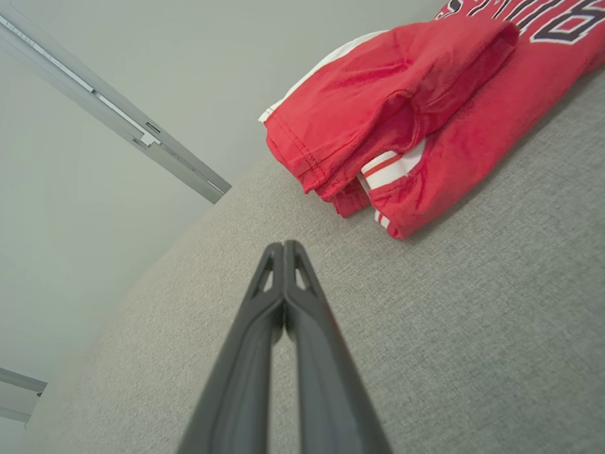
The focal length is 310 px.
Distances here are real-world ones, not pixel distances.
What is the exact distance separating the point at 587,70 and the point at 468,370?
18.1 cm

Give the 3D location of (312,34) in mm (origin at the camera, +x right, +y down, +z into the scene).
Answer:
(22, -422, 679)

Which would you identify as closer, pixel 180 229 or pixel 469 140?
pixel 469 140

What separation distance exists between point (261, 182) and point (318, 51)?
1.532ft

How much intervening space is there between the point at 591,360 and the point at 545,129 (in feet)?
0.42

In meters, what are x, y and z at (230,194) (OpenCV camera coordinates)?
(-0.107, -0.048, 0.459)

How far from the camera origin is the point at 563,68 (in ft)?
0.59

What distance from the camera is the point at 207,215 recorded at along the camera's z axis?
472 millimetres

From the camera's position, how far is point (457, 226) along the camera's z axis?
18.9 centimetres

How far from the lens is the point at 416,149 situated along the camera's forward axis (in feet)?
0.67

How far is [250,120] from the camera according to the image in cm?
74.7

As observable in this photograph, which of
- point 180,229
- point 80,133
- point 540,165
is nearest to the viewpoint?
point 540,165

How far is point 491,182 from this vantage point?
7.52 inches

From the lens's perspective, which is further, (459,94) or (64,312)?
(64,312)

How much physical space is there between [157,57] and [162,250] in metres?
0.50

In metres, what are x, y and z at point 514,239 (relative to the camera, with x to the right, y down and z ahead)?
(0.109, 0.006, 0.168)

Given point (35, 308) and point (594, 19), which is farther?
point (35, 308)

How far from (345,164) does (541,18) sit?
152 mm

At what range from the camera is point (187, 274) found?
0.38 m

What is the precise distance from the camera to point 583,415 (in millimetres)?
122

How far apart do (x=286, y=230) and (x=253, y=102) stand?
1.758 ft

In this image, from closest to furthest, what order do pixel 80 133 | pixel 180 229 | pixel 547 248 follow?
pixel 547 248, pixel 80 133, pixel 180 229

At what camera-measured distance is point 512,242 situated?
0.550ft
